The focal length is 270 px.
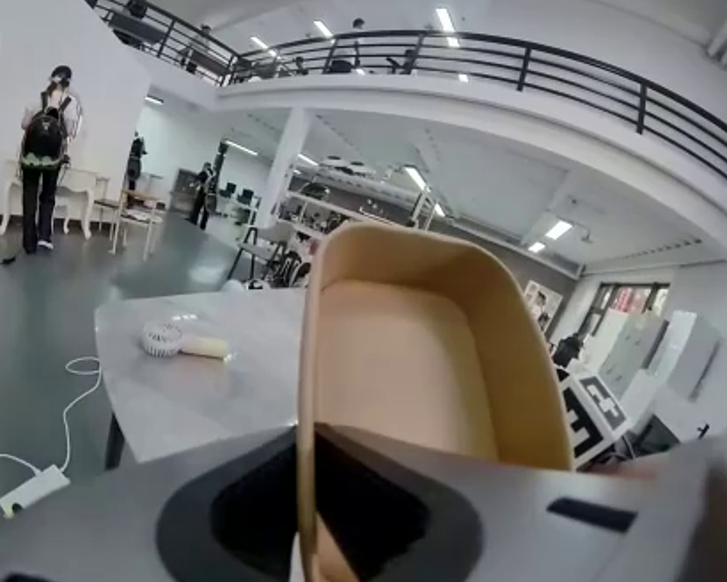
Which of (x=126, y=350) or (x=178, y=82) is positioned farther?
(x=178, y=82)

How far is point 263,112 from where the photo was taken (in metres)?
3.956

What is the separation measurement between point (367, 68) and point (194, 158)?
389.4cm

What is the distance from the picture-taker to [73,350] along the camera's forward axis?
0.848m

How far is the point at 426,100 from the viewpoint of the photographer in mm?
2536

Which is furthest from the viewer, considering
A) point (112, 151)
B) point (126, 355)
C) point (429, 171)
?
point (429, 171)

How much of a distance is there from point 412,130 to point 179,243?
11.686 feet

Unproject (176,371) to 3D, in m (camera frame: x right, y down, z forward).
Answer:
(-0.257, 0.115, 0.306)

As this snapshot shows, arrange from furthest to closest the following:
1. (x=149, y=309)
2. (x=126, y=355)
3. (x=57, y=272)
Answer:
(x=57, y=272), (x=149, y=309), (x=126, y=355)

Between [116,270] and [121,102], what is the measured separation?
6.769 feet

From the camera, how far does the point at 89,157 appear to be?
1.806 m

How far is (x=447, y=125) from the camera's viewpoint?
2526 millimetres

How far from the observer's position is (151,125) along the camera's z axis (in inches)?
139.23

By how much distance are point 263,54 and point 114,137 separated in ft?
11.367

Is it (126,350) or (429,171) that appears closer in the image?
(126,350)

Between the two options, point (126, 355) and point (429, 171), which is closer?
point (126, 355)

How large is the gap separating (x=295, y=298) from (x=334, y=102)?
129.34 inches

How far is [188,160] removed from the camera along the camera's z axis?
4.492 m

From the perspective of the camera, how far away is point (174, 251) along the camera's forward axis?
9.061ft

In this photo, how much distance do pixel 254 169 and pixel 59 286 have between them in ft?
17.585

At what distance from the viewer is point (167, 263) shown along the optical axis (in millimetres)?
2340

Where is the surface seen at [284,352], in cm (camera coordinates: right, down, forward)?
(-14.9, 11.9, 49.0)

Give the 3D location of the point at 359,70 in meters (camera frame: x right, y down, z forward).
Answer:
(0.073, -3.204, 3.305)
